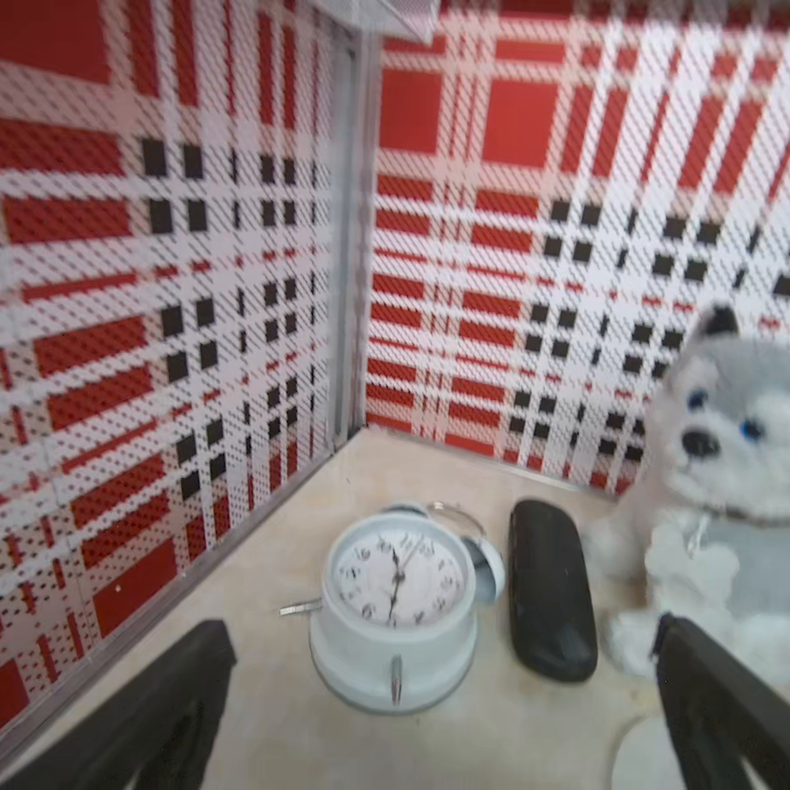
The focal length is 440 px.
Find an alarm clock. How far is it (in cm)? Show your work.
Pixel: (409, 577)
Edge pixels: (331, 548), (472, 659)
Span in pixels = sqrt((472 - 331)**2 + (659 - 548)**2) = 179 px
Actual span ~ 11.5 cm
Depth = focal length * actual span / span in pixels = 440 * 11.5 / 179 = 28.3 cm
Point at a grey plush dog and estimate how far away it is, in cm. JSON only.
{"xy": [760, 421], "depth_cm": 25.6}
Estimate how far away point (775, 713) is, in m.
0.065
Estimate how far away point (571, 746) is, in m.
0.266
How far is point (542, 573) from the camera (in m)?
0.333
